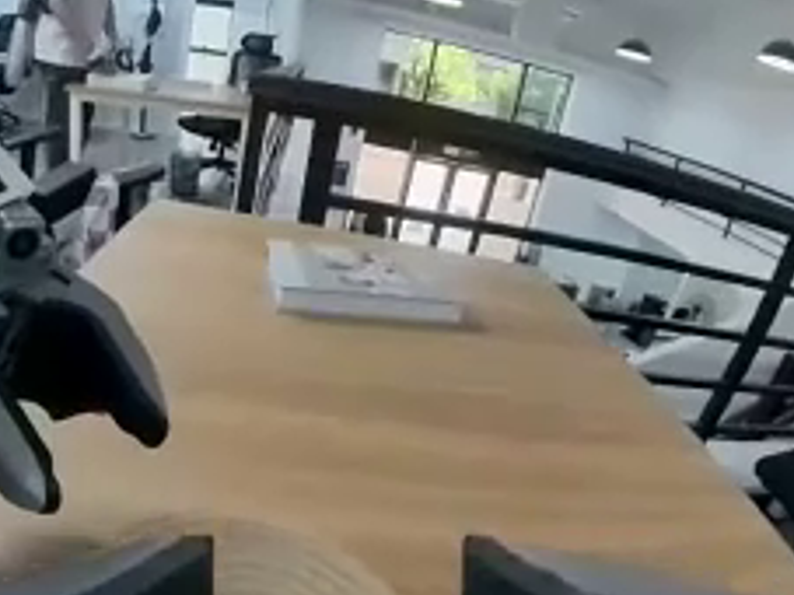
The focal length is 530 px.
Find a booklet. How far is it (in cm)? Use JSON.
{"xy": [365, 285], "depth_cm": 70.9}
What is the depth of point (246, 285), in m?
0.725
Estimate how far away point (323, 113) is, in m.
1.044
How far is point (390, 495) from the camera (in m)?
0.413
